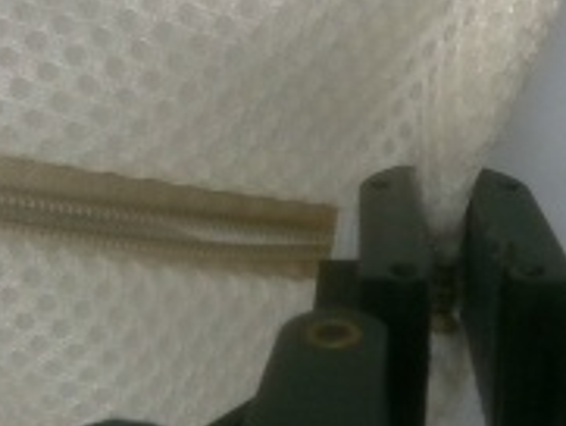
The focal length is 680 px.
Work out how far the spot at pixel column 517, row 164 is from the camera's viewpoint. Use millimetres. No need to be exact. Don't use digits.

One hundred thirty-eight millimetres

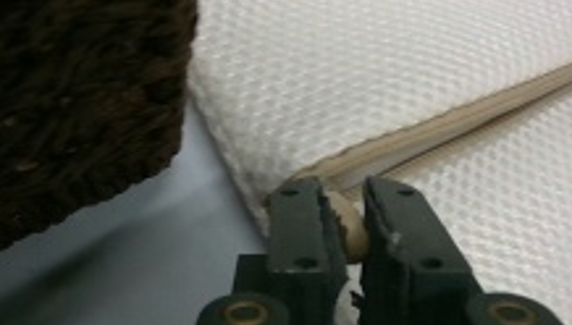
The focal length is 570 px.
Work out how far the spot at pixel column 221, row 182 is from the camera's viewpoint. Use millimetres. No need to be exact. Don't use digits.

One hundred thirty-one millimetres

